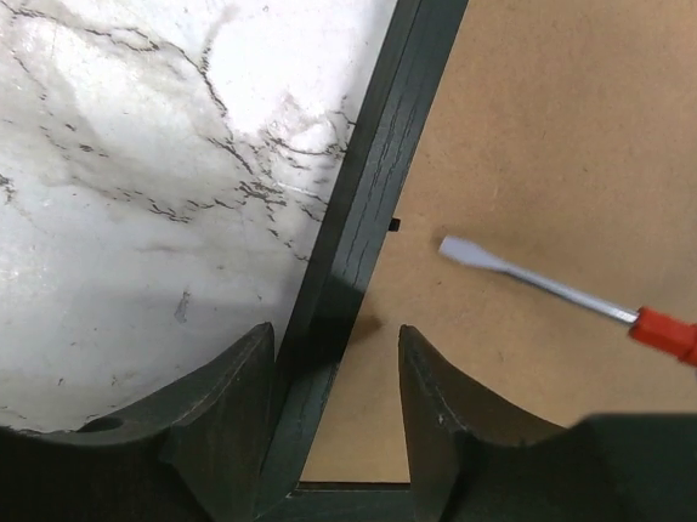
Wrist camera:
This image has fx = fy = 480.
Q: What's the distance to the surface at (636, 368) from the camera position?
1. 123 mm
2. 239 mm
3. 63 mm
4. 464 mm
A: 2.
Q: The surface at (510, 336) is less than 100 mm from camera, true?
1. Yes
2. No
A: 2.
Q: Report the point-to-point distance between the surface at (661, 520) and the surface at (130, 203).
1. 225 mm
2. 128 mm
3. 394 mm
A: 2.
